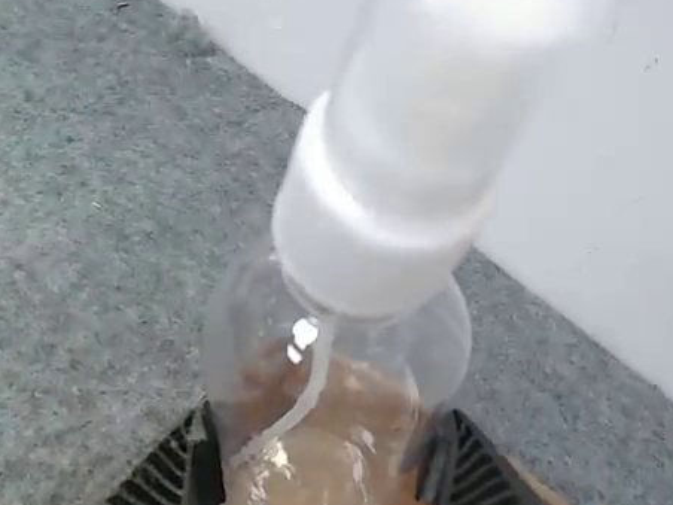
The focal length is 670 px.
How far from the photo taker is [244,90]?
416 mm

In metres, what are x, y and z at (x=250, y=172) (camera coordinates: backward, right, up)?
(-0.372, -0.047, 0.044)

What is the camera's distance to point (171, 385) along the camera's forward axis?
0.890ft

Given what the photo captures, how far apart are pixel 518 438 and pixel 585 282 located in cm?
11.2

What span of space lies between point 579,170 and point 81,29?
0.301 m

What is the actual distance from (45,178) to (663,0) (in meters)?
0.297

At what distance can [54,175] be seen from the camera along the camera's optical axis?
339 mm

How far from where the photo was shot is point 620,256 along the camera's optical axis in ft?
1.249

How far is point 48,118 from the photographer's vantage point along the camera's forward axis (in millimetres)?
362

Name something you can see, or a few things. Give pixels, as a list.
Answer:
- clear bottle (332, 423)

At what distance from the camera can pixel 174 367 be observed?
27.7 cm

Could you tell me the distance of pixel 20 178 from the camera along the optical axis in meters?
0.333

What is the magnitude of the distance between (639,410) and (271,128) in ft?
0.867

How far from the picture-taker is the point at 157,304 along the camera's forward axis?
0.298m

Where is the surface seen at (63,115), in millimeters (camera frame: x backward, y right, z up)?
(-366, -147, 74)
